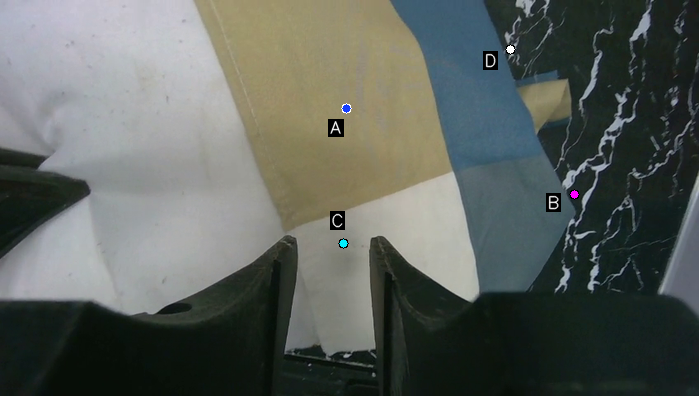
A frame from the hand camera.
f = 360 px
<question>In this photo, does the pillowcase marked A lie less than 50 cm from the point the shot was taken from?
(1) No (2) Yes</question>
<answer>2</answer>
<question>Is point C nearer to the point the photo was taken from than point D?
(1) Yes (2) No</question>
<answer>1</answer>
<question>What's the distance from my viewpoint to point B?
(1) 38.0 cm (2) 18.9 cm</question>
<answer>1</answer>
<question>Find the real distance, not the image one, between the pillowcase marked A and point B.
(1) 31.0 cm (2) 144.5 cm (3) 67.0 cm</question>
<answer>1</answer>
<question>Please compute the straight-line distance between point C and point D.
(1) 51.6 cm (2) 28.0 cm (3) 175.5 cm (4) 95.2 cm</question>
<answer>2</answer>
